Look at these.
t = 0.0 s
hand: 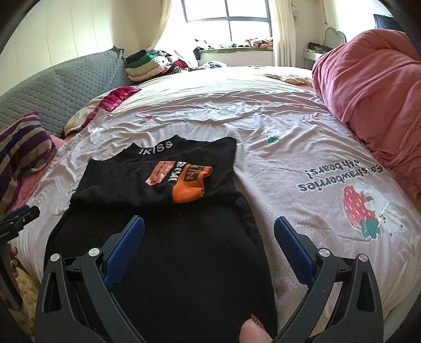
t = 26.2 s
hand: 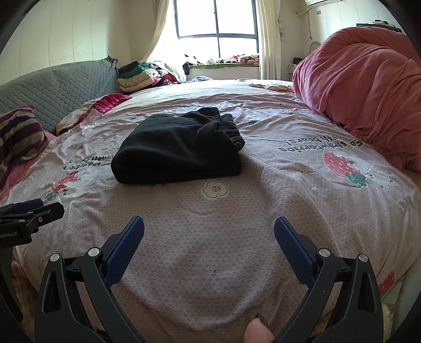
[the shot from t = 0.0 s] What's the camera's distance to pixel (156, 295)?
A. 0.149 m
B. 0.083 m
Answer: A
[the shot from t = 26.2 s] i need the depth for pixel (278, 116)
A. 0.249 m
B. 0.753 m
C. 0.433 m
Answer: C
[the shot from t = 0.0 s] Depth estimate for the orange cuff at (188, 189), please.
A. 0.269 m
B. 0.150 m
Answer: A
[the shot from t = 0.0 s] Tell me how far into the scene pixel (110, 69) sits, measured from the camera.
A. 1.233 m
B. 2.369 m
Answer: A
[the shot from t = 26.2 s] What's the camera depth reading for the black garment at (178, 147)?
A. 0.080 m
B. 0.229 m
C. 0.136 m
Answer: B
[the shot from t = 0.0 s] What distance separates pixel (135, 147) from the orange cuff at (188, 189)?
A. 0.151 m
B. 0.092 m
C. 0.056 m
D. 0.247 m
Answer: D
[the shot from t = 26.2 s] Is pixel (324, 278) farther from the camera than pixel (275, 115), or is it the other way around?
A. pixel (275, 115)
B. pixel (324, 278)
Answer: A
